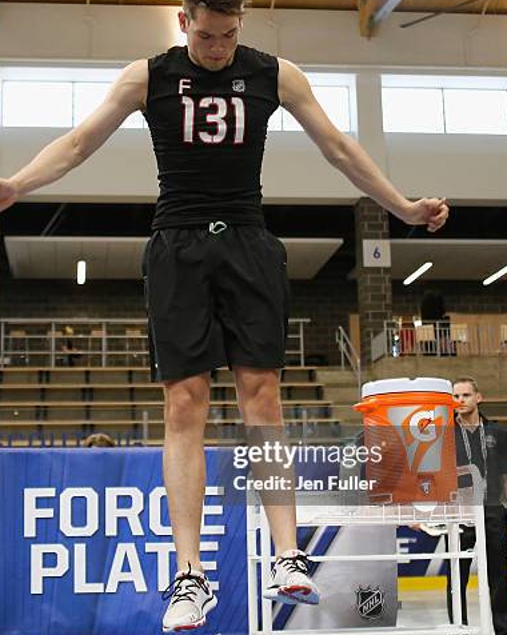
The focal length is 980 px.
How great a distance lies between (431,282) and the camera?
920 inches

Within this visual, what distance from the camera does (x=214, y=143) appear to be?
8.68 feet

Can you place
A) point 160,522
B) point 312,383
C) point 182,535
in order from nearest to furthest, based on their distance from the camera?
point 182,535 < point 160,522 < point 312,383

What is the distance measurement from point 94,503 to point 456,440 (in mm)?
1671

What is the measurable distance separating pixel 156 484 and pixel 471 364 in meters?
12.7

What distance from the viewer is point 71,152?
2.67 m

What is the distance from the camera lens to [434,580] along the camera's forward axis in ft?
34.9

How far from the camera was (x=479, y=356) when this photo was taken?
1643cm

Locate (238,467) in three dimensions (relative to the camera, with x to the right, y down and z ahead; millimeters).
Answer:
(-51, 502, 3269)

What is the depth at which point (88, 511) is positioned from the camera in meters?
4.23

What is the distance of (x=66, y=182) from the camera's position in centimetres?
1676

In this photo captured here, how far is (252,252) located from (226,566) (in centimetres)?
211

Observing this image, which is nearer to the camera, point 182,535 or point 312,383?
point 182,535

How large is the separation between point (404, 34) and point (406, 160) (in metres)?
2.33

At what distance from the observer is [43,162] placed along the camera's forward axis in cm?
261

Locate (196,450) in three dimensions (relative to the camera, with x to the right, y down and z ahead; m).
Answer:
(-0.15, 0.36, 2.66)

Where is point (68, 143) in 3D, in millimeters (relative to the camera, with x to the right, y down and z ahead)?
(-505, -476, 2671)

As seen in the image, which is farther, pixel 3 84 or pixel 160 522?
pixel 3 84

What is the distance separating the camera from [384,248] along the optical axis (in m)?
17.7

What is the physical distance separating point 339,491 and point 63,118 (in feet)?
48.0

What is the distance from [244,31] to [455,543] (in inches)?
562

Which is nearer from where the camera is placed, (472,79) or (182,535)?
(182,535)

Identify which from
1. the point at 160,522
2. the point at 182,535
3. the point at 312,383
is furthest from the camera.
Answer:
the point at 312,383
